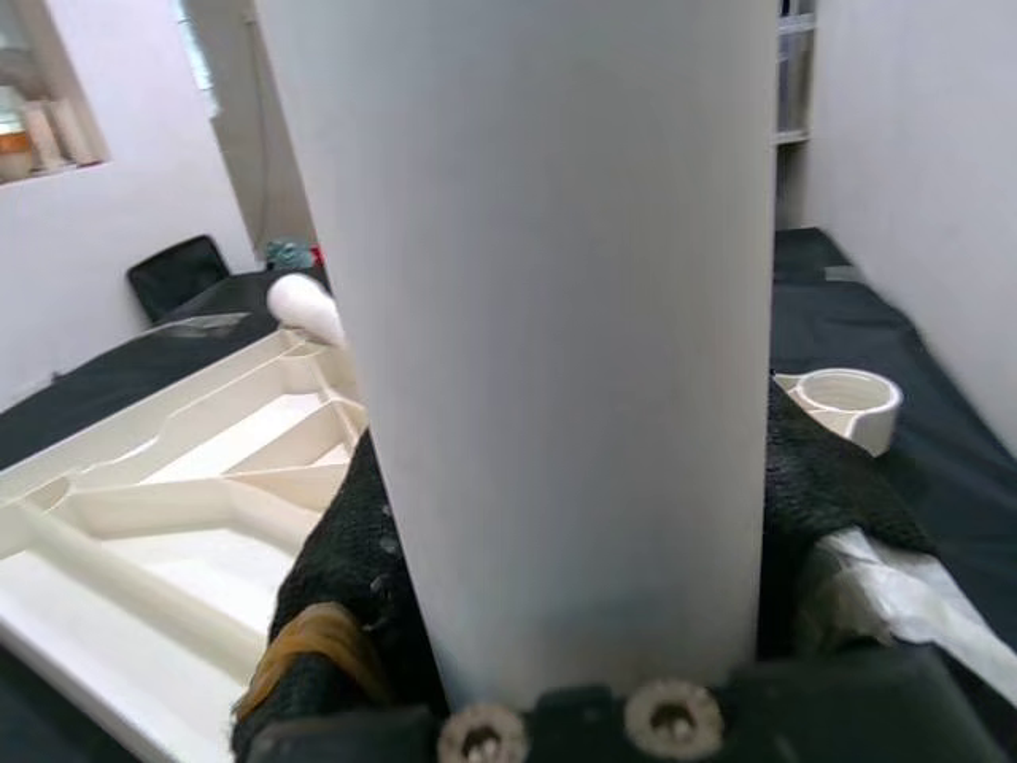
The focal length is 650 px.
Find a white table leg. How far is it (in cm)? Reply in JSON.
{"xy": [541, 318], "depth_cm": 5.6}
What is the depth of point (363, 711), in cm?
6.1
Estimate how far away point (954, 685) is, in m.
0.059
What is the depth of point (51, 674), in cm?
26.1
